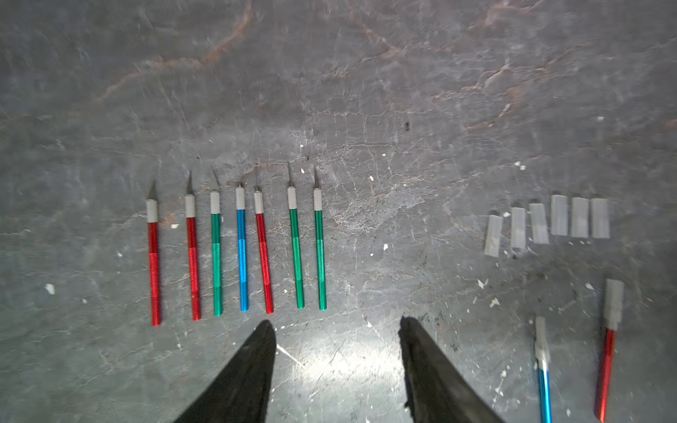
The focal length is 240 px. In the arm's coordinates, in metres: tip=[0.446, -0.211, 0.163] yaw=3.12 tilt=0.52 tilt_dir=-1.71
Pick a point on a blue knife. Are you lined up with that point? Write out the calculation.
Blue knife: pixel (543, 370)
Going straight down, the gripper lands at: (328, 261)
Offset right in the picture: about 0.228 m
Offset up in the picture: about -0.111 m
Picture right, in the arm's axes = (cos(yaw), sin(yaw)) = (cos(3.12), sin(3.12)) = (-1.000, 0.022)
Picture up, in the arm's axes = (-sin(yaw), cos(yaw)) = (-0.022, -1.000)
Move = offset right * picture right + offset up * picture up = 0.228 * (-1.000, 0.022) + (-0.111) * (-0.022, -1.000) = (-0.226, 0.116) m
Goal = tip + move = (0.446, -0.211) + (-0.226, 0.116) = (0.220, -0.095) m
Length of the move = sqrt((-0.226)^2 + 0.116^2) = 0.254 m
Lined up (within 0.02 m)? 0.254 >= 0.02, so no
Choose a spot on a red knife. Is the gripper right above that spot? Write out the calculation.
Red knife: pixel (606, 366)
Going straight down, the gripper lands at: (328, 261)
Offset right in the picture: about 0.302 m
Offset up in the picture: about -0.110 m
Picture right, in the arm's axes = (cos(yaw), sin(yaw)) = (cos(3.12), sin(3.12)) = (-1.000, 0.022)
Picture up, in the arm's axes = (-sin(yaw), cos(yaw)) = (-0.022, -1.000)
Move = offset right * picture right + offset up * picture up = 0.302 * (-1.000, 0.022) + (-0.110) * (-0.022, -1.000) = (-0.300, 0.117) m
Goal = tip + move = (0.446, -0.211) + (-0.300, 0.117) = (0.146, -0.094) m
Length of the move = sqrt((-0.300)^2 + 0.117^2) = 0.322 m
Lined up (within 0.02 m)? 0.322 >= 0.02, so no
